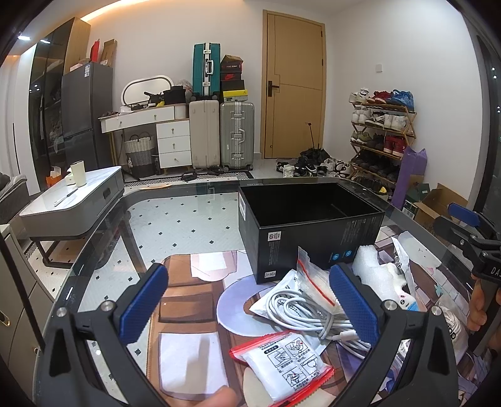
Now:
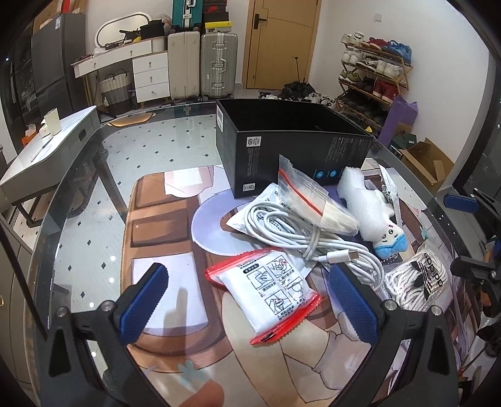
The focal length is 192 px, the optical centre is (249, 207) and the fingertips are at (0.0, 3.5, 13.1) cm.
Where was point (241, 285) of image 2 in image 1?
[262, 363]
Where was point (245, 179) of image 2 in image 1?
[266, 268]
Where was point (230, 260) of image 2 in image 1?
[252, 341]
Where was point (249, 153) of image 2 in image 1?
[270, 246]
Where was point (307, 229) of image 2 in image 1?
[323, 311]
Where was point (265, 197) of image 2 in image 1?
[285, 283]
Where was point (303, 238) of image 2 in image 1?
[319, 321]
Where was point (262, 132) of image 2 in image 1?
[281, 227]
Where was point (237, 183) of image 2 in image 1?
[259, 271]
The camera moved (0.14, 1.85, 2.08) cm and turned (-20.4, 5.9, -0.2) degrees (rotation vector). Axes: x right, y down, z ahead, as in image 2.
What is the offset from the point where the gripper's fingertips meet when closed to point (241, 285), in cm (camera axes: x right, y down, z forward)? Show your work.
Match in image 1: (262, 363)
Lens distortion: too large to triangulate
Estimated depth ≈ 11.7 cm
Right of the camera ≈ -0.5 cm
Down from the camera ≈ 5.0 cm
Offset = (right, down, depth) - fingertips = (-0.5, 5.0, 11.7) - (0.0, 3.5, 13.1) = (-0.5, 1.5, -1.4) cm
Would the fingertips close on that exact spot? maybe
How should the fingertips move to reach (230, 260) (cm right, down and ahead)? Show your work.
Match in image 1: (252, 341)
Lens distortion: too large to triangulate
Estimated depth ≈ 14.0 cm
Right of the camera = (x - centre x) × depth / focal length = (230 - 249) × 14.0 / 192 = -1.4 cm
Down from the camera = (y - centre y) × depth / focal length = (260 - 207) × 14.0 / 192 = 3.9 cm
Offset = (right, down, depth) - fingertips = (-1.4, 3.9, 14.0) - (0.0, 3.5, 13.1) = (-1.4, 0.4, 0.9) cm
Would the fingertips close on that exact spot? maybe
